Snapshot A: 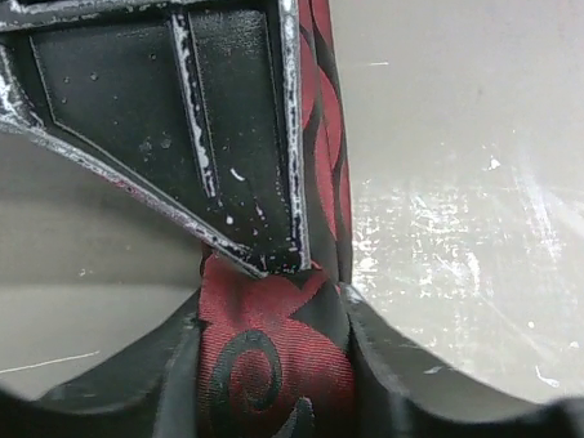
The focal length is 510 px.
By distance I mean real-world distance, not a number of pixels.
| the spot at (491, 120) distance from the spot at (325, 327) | 4.4 in |
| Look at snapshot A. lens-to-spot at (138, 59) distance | 4.1 in |
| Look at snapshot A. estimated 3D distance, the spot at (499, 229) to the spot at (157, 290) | 4.3 in |
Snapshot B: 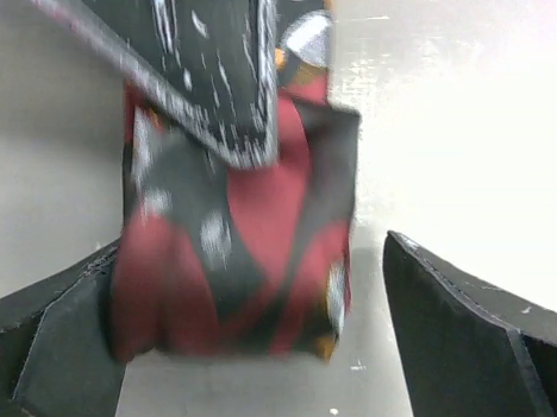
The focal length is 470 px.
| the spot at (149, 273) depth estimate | 4.1 in |
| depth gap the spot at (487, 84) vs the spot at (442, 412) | 2.6 in |
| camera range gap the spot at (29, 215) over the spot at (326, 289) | 1.4 in |
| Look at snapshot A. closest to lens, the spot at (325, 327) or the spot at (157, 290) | The spot at (325, 327) |
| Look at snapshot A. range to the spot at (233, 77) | 4.3 in |
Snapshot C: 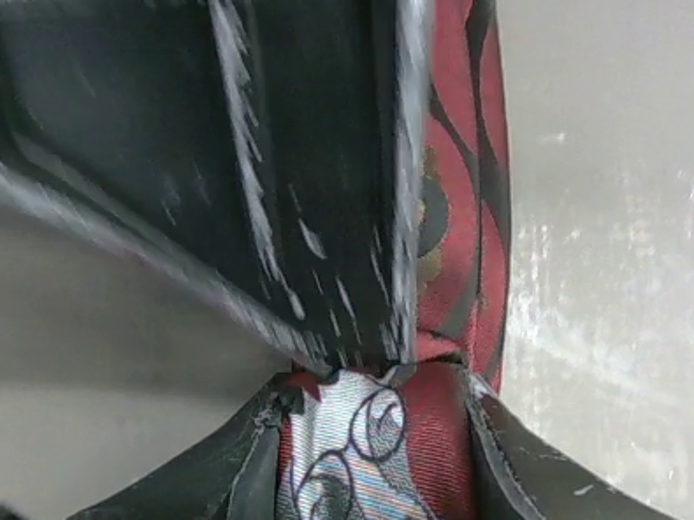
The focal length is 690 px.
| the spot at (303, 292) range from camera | 4.2 in |
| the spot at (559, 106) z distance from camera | 6.6 in |
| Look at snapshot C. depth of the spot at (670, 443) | 5.9 in |
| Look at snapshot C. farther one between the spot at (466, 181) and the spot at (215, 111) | The spot at (466, 181) |
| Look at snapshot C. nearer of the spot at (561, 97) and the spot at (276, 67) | The spot at (276, 67) |
